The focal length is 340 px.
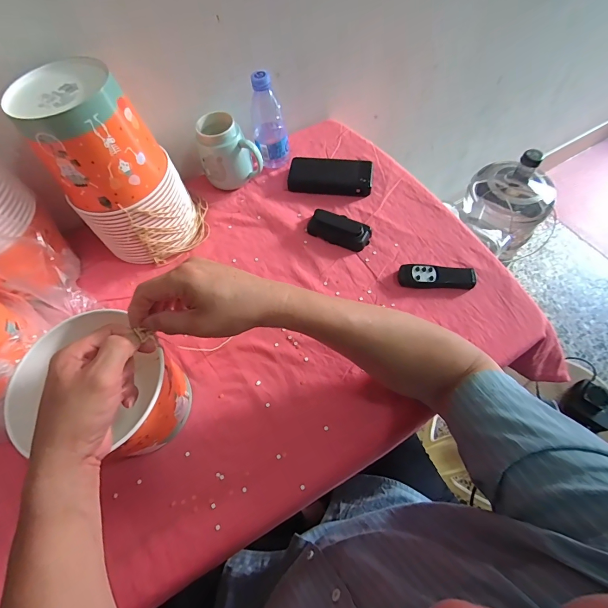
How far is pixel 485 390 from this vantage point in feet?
1.14

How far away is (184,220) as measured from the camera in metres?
0.59

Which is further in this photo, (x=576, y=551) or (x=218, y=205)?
(x=218, y=205)

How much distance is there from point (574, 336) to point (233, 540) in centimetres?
151.3

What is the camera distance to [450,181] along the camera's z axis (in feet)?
4.23

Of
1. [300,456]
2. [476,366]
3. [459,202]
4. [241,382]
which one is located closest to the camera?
[476,366]

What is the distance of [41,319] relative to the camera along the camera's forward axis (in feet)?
1.62

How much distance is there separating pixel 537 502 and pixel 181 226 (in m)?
0.58

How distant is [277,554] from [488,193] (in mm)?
1135

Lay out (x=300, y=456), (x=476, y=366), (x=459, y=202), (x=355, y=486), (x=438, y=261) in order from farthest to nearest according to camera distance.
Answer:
(x=459, y=202) > (x=355, y=486) > (x=438, y=261) > (x=300, y=456) > (x=476, y=366)

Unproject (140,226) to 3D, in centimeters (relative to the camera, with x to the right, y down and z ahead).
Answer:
(-24.9, -11.9, 51.9)

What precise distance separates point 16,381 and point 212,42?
1.808 feet

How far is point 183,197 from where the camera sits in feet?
1.94

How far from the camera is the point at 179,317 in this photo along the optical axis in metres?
0.32

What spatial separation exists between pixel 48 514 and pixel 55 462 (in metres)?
0.04

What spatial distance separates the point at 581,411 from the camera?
700 millimetres

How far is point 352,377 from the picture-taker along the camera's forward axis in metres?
0.48

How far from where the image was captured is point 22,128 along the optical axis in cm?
40.5

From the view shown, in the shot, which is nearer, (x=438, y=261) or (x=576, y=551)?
(x=576, y=551)

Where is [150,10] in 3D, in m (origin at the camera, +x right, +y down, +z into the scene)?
(-0.214, -0.411, 0.476)

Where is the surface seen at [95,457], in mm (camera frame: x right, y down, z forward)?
(-181, 133, 296)

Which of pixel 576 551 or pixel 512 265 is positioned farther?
pixel 512 265

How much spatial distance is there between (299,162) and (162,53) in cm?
26.5
